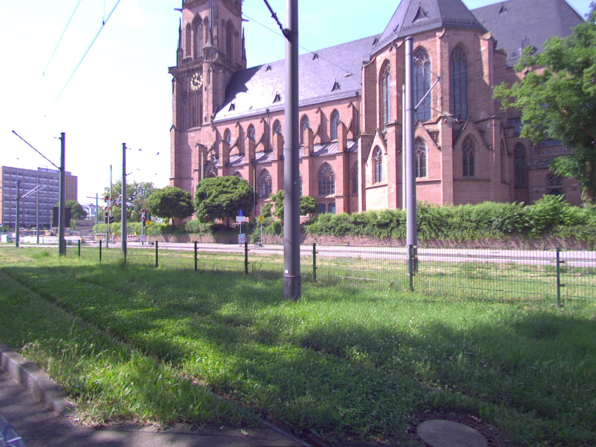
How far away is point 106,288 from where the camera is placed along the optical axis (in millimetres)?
9667

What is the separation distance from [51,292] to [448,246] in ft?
87.1

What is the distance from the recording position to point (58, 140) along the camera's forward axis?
839 inches

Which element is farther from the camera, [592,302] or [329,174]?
[329,174]

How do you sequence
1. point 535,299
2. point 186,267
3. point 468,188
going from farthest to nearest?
point 468,188 > point 186,267 > point 535,299

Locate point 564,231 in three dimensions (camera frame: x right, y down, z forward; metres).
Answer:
(16.89, 0.50, 24.58)

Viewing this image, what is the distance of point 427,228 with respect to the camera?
29.6 meters

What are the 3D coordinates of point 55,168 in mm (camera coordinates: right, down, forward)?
(-14400, -3152, 21317)

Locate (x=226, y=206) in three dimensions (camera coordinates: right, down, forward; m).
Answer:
(-8.07, -1.90, 41.28)

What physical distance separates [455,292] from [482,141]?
1246 inches

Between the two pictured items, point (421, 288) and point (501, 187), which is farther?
point (501, 187)

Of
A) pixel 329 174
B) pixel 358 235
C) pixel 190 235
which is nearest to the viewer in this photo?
pixel 358 235

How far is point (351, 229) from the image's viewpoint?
3372cm

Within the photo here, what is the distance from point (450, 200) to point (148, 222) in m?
35.0

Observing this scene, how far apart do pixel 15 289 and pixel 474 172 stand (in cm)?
3646

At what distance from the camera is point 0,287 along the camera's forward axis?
9530 mm

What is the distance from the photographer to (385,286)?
29.8 ft

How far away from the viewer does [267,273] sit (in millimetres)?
12695

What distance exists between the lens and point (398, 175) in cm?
3702

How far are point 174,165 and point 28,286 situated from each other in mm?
63549

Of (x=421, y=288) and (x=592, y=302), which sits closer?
(x=592, y=302)

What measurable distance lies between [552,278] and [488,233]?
16.2 m

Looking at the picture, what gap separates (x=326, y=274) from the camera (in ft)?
38.0
